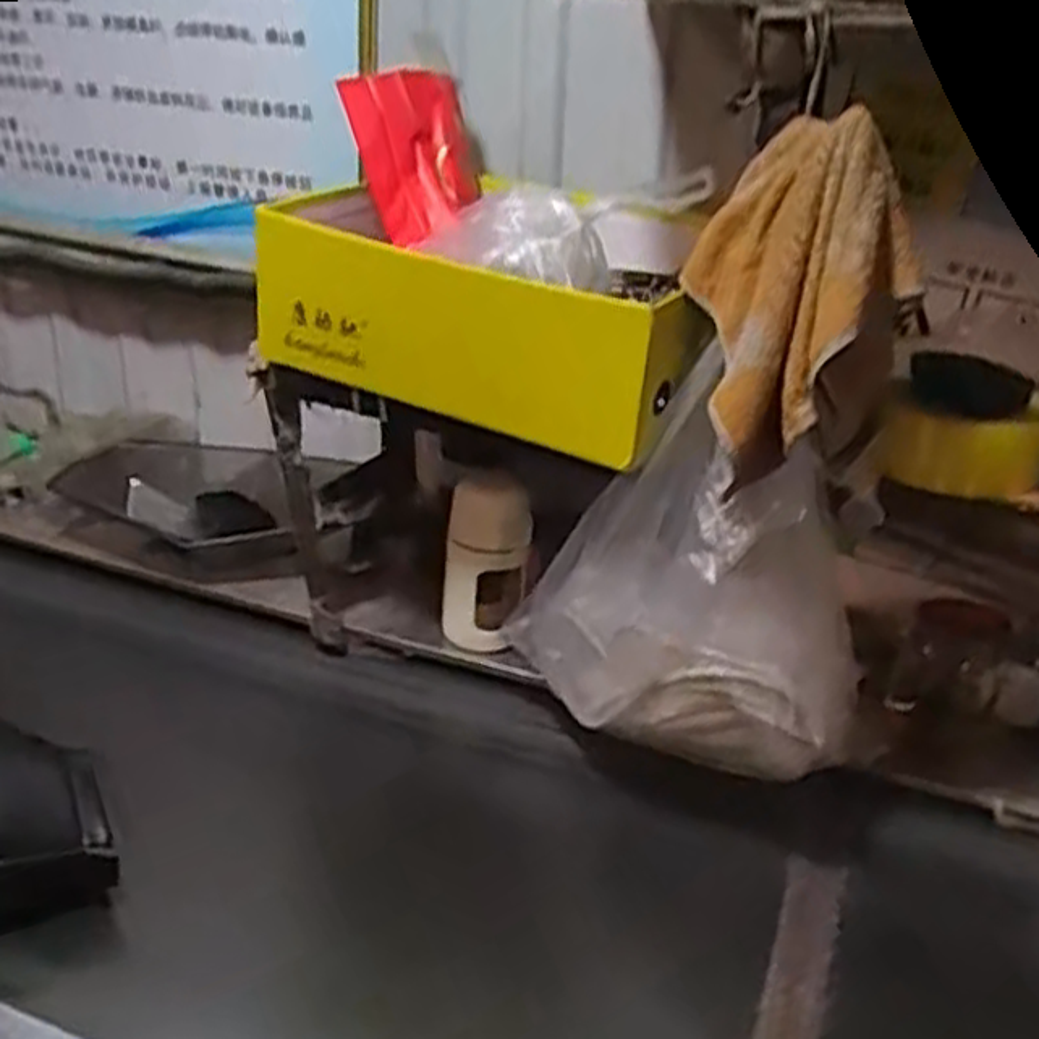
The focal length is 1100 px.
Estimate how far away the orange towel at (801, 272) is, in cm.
68.6
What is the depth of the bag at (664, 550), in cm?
79.8
